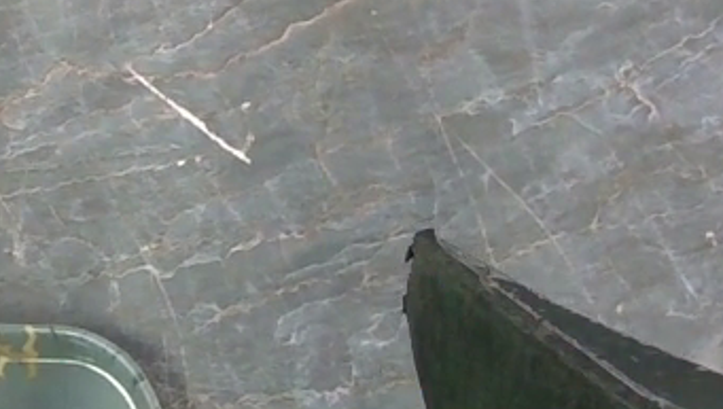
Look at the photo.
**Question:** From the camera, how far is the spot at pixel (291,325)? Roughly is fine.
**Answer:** 35 cm.

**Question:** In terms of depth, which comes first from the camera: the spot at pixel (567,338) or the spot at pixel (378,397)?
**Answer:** The spot at pixel (567,338).

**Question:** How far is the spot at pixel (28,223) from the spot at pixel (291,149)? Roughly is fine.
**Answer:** 11 cm.

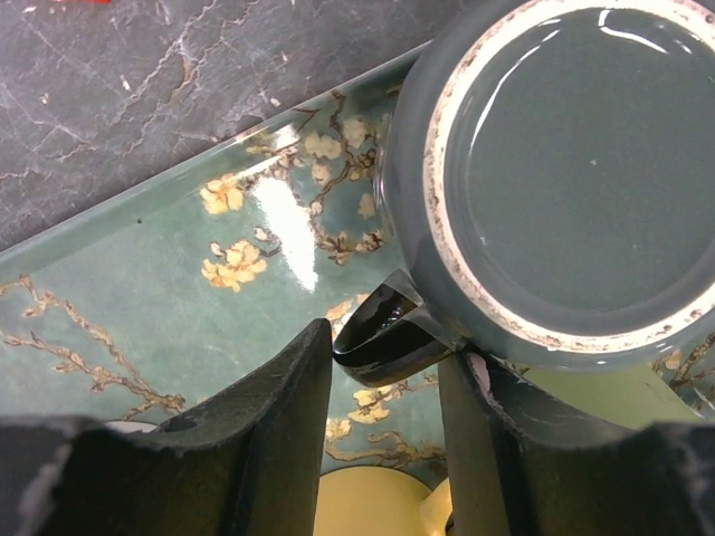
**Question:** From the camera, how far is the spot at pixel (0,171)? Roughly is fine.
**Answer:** 19 cm.

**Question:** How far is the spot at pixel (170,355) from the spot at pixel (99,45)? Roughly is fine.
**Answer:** 12 cm.

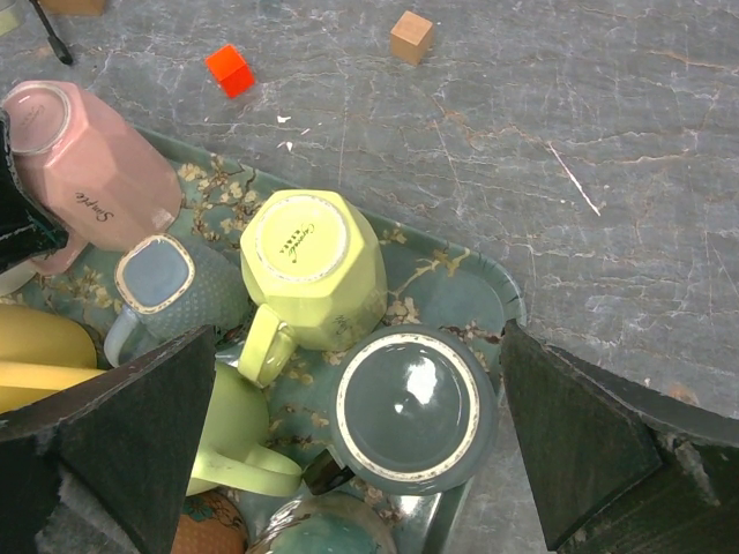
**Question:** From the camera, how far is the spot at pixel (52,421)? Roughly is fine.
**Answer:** 8 cm.

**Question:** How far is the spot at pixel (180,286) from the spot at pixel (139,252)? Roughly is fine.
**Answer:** 3 cm.

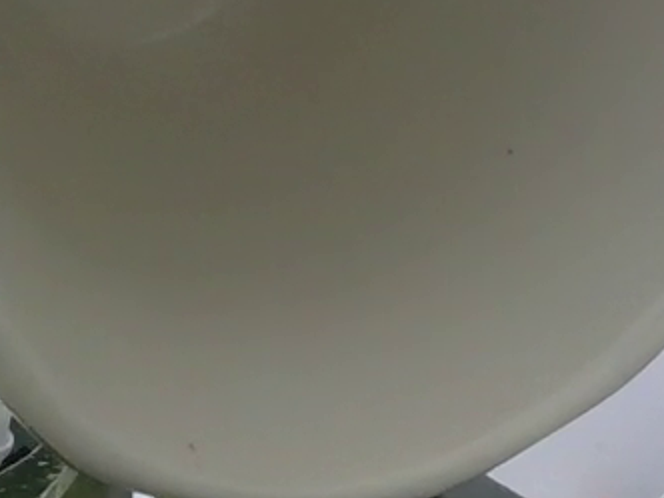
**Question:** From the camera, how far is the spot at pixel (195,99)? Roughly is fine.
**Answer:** 12 cm.

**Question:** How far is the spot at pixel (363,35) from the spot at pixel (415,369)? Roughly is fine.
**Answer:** 5 cm.

